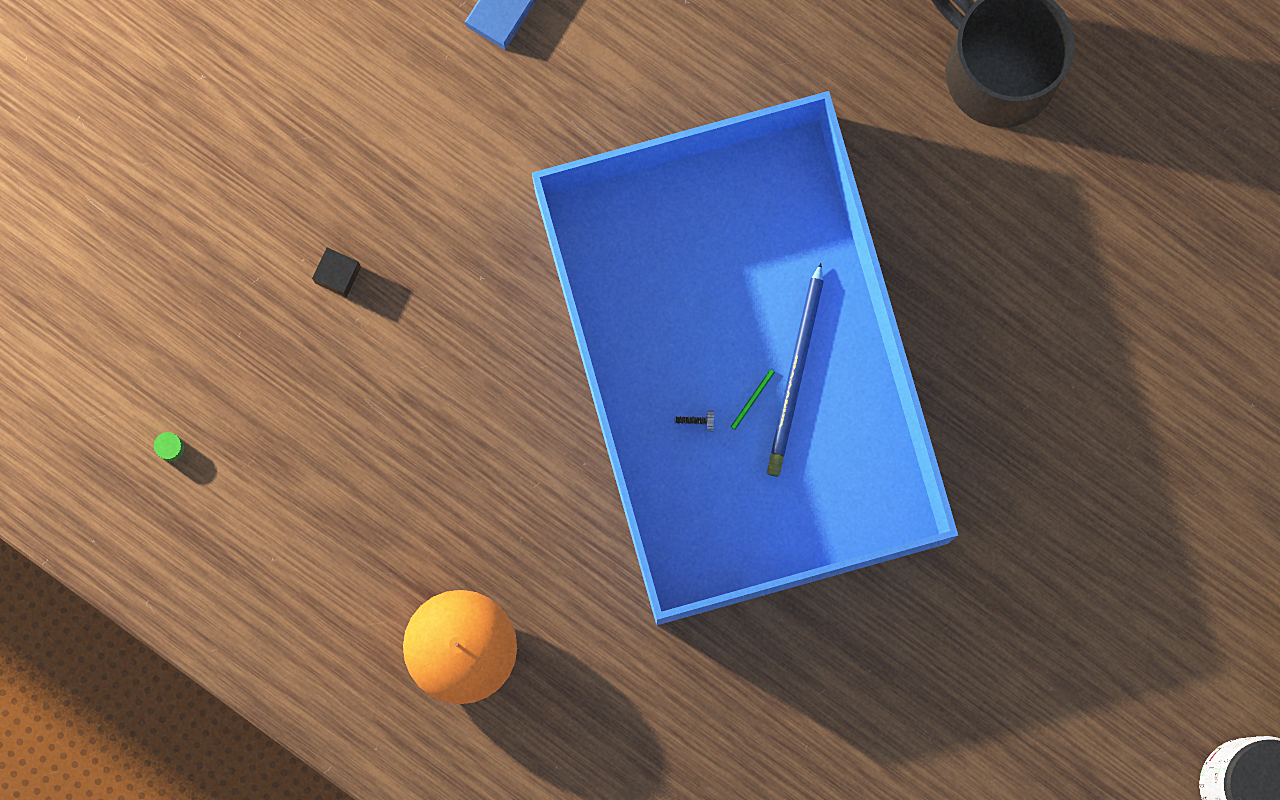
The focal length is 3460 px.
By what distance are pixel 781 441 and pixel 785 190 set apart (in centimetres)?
17.0

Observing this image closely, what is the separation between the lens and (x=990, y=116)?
89.98 inches

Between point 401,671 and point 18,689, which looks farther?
point 18,689

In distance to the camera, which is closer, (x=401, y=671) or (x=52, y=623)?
(x=401, y=671)

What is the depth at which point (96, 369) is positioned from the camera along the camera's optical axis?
2.30 m

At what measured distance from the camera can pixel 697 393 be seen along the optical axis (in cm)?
229.1

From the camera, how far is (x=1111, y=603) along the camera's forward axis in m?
2.28

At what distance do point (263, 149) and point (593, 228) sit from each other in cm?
22.8

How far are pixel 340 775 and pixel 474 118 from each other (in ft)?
1.46

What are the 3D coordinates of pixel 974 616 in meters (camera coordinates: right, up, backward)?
(0.220, -0.143, -2.277)

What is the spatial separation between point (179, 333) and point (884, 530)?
0.49 meters

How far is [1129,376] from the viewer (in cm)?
229.5

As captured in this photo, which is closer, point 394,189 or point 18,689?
point 394,189

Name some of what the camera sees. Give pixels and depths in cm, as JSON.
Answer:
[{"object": "cube", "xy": [336, 272], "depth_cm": 228.1}, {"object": "cap", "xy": [169, 446], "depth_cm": 227.4}]

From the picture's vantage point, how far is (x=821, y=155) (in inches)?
90.93

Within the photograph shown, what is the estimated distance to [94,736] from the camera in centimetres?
288.3

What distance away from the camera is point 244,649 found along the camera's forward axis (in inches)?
89.58

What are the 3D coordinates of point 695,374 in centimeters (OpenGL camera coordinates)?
(3.7, 1.7, -229.3)
